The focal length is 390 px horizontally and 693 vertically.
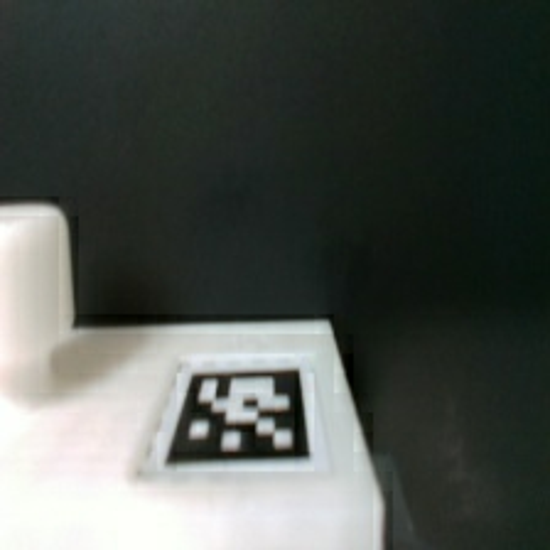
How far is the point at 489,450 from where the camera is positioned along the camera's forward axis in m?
0.114

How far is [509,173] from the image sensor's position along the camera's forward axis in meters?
0.103

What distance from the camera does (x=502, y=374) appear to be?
11.1 cm

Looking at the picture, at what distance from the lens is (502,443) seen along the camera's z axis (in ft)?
0.374
